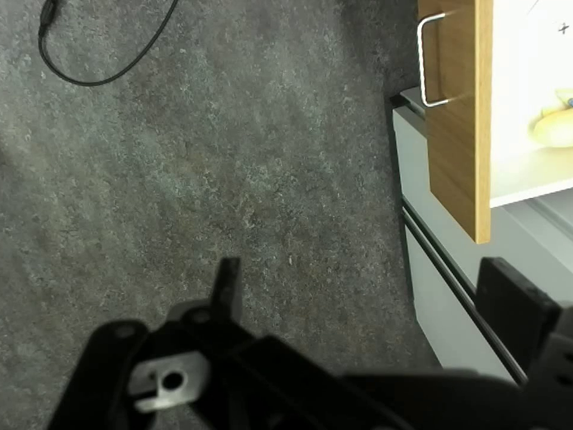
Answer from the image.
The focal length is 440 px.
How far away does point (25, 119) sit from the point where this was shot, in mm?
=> Depth: 1309 mm.
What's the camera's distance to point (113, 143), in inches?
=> Somewhere near 54.4 in.
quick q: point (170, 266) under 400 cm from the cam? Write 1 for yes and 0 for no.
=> 1
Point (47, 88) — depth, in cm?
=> Approximately 126.8 cm.
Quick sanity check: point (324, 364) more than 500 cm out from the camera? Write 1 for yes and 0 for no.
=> 0
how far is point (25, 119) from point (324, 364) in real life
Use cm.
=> Somewhere around 157.3 cm.
